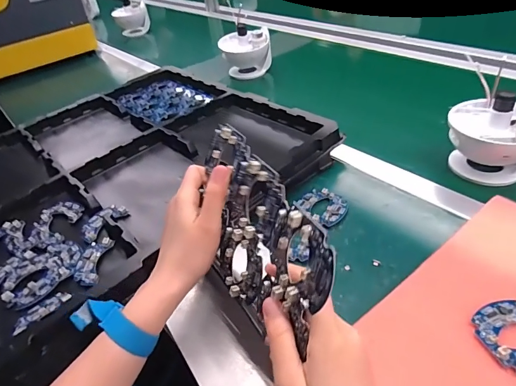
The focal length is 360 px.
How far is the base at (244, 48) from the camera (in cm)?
89.7
